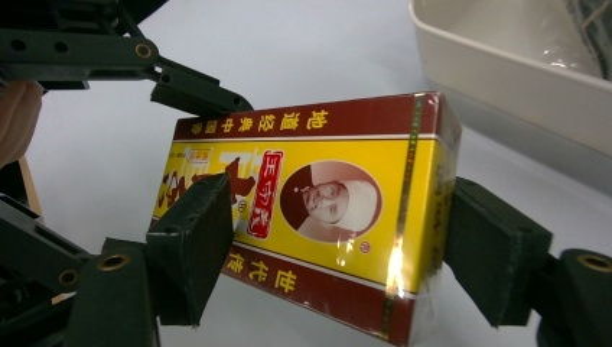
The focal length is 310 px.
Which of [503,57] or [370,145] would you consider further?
[503,57]

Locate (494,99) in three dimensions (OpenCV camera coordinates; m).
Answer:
(0.103, -0.040, 0.170)

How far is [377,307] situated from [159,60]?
10.7 cm

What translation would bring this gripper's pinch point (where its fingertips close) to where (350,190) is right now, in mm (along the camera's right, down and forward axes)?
(3, -2, -30)

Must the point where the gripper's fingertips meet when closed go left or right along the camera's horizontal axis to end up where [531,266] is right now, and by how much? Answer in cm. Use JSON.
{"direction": "right", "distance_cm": 3.6}

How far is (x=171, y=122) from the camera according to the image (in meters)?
0.281

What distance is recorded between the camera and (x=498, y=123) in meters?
0.178

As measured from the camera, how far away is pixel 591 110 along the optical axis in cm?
13.0

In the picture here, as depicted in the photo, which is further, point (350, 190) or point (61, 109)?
point (61, 109)

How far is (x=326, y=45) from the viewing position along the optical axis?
0.263 metres

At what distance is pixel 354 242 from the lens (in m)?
0.078

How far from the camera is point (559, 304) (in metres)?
0.056

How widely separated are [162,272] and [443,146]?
69mm

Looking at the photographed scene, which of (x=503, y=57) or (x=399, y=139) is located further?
(x=503, y=57)

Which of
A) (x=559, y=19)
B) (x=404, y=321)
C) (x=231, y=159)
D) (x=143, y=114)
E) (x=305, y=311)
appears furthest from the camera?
(x=143, y=114)

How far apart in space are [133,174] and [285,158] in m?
0.215

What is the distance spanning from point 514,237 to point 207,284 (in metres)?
0.066

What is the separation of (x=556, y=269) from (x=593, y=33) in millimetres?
142

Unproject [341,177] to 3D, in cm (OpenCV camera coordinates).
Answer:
(1.0, 0.1, 8.5)

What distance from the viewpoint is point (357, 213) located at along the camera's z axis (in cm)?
8.0

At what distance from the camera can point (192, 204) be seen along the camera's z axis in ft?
0.241

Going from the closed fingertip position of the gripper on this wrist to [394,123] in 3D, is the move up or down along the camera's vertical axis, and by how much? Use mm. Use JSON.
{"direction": "up", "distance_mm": 19}

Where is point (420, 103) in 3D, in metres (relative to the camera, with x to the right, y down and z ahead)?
(0.028, -0.017, 0.076)

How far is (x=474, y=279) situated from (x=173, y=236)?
0.219ft

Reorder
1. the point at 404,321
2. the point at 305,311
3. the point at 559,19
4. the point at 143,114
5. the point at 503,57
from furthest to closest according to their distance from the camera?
the point at 143,114, the point at 559,19, the point at 305,311, the point at 503,57, the point at 404,321

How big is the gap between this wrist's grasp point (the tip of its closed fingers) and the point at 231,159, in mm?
38

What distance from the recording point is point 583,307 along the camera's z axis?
0.159ft
